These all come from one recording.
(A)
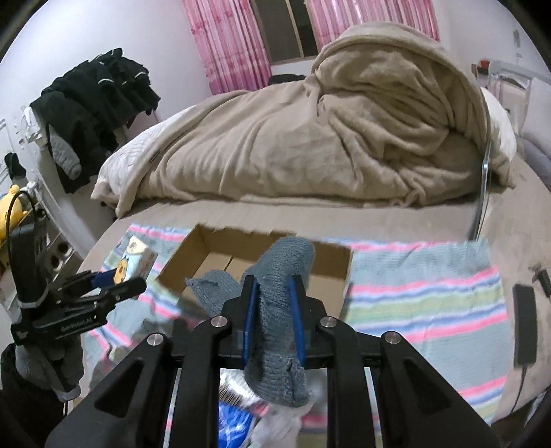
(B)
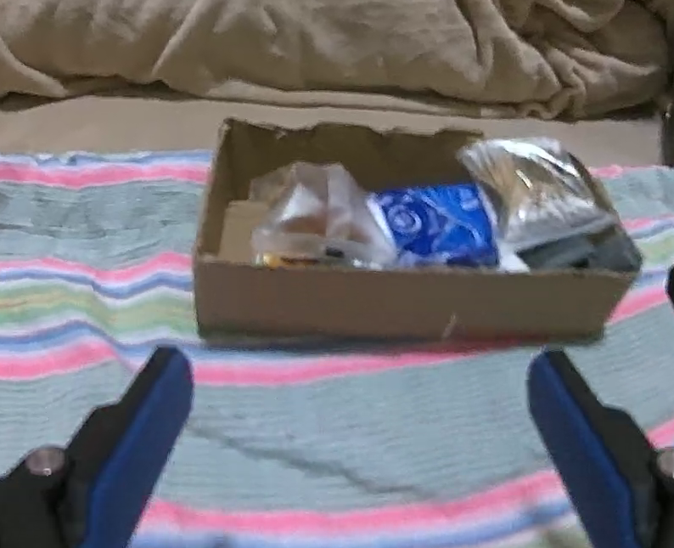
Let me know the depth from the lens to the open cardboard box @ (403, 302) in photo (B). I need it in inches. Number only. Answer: 10.8
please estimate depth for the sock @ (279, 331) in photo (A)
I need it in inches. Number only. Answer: 3.7
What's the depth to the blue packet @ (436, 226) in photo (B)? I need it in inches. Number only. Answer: 11.2
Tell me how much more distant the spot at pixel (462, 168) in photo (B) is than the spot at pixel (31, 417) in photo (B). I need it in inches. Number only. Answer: 4.2
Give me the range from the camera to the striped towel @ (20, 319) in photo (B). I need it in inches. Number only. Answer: 11.1
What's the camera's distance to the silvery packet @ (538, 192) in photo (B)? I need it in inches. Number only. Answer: 11.6
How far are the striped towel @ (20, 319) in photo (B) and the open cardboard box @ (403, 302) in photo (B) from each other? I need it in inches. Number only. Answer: 9.1
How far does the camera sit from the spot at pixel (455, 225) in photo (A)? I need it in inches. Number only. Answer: 12.9
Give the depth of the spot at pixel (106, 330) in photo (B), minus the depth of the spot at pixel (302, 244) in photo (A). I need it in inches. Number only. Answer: 5.6
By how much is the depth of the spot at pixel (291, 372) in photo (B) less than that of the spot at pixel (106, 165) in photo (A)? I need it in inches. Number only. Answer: 12.2
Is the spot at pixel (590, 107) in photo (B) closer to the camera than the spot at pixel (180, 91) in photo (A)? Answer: yes
